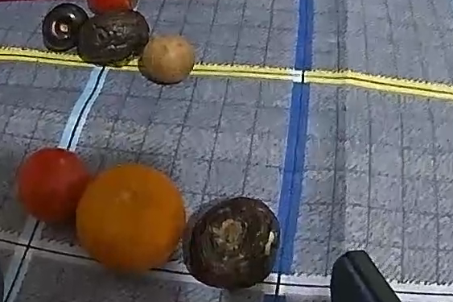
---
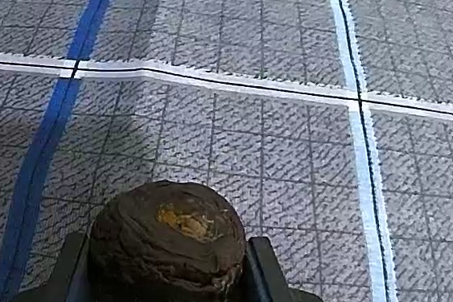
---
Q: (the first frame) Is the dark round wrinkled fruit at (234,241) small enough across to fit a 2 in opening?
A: Yes.
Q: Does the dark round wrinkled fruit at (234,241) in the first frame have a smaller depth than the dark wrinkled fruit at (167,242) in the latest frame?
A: No.
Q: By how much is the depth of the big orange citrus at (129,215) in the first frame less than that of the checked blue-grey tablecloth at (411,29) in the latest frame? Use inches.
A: 1.1 in.
